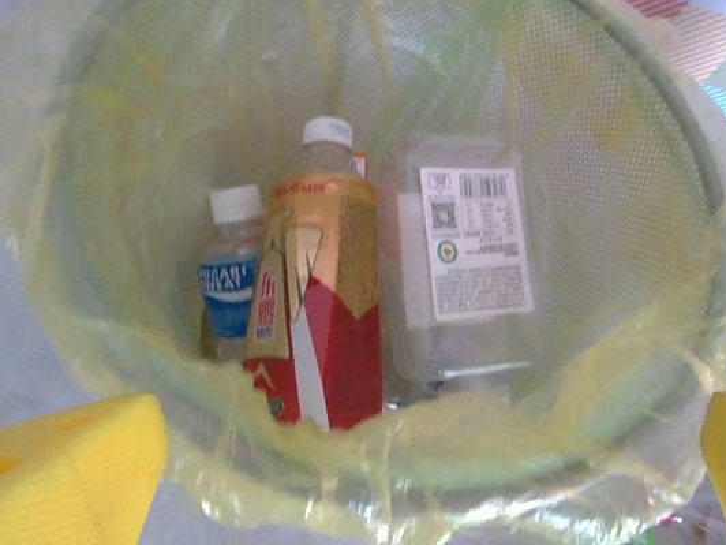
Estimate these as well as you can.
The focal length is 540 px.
Coming at the blue-labelled bottle located at [228, 264] from the side nearest the gripper: is that from the left or right in the image?
right
Numbering the items starting from the image's right edge, which gets number 1, the white label located at [478, 252] or the blue-labelled bottle located at [228, 264]?
the white label
